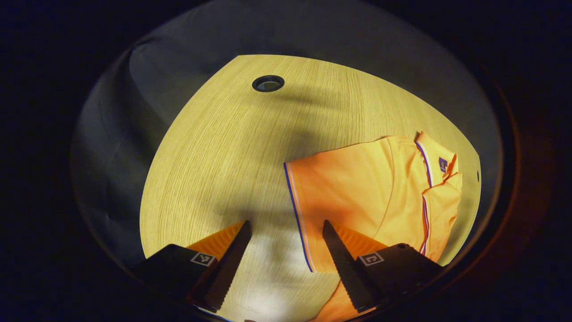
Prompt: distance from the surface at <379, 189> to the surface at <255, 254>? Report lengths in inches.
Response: About 7.2 in, straight-line.

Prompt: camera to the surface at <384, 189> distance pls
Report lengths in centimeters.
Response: Estimated at 15.4 cm.

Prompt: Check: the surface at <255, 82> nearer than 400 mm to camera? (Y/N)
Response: Y

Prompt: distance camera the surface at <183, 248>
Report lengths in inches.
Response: It's about 2.6 in away.

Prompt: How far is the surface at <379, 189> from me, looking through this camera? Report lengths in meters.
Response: Somewhere near 0.155 m.

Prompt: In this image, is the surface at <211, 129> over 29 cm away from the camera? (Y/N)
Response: N

